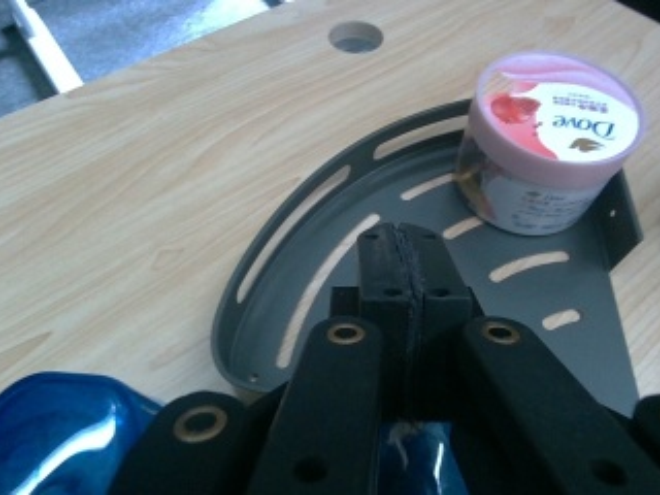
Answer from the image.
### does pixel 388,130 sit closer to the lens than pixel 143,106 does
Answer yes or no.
yes

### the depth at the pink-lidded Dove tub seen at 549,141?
about 0.234 meters

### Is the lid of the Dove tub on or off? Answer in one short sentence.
The lid is on the tub.

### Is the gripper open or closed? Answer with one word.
Closed

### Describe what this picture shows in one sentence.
A black gripper is in front of a dark grey slotted corner shelf on a light wood-grain table, with a pink-lidded Dove tub on the shelf and a shiny blue object at the lower left.

